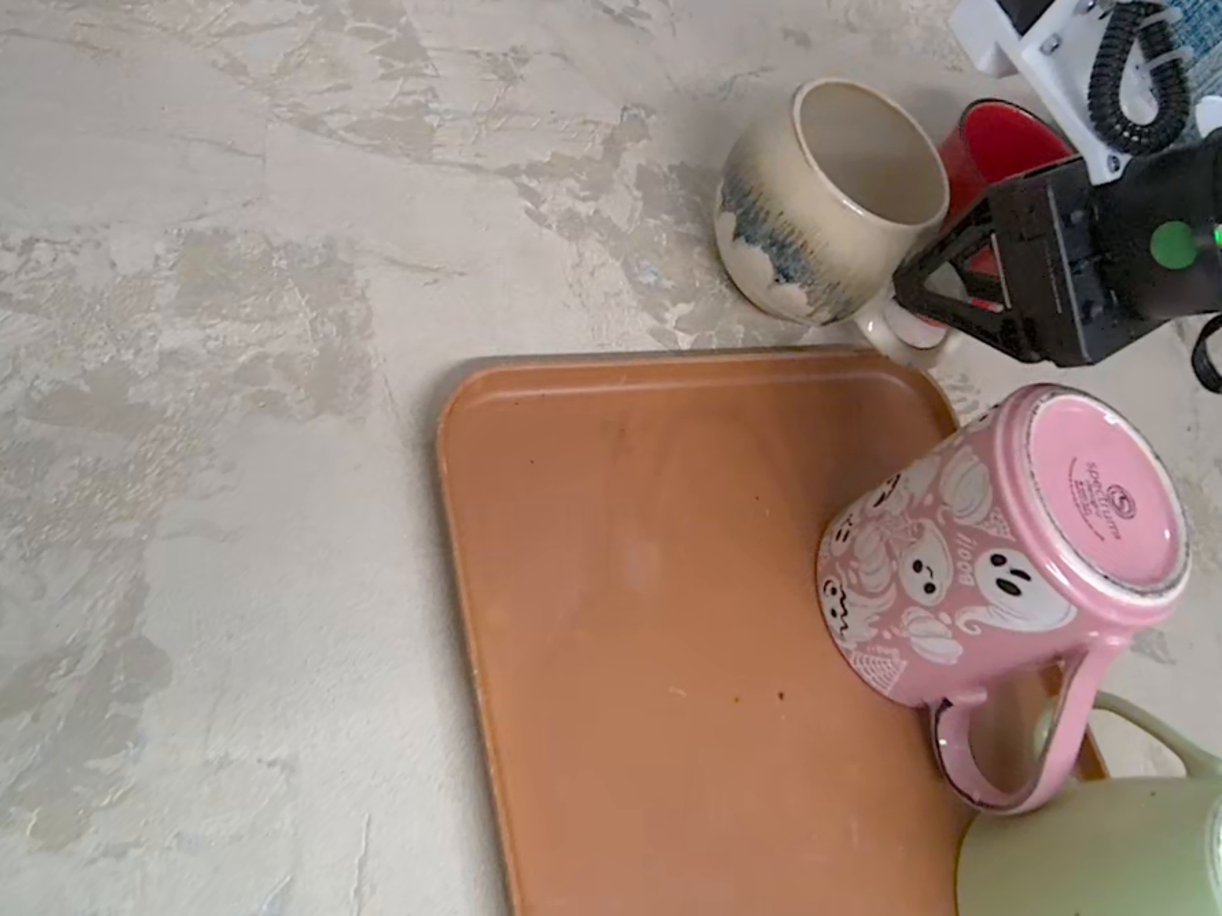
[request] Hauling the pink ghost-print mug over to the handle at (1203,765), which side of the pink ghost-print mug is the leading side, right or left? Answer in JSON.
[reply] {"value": "right"}
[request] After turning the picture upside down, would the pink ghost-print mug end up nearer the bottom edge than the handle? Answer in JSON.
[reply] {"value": "yes"}
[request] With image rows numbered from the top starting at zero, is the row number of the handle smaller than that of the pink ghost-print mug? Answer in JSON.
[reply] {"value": "no"}
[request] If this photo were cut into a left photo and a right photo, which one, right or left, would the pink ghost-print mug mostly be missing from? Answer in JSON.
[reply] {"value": "left"}
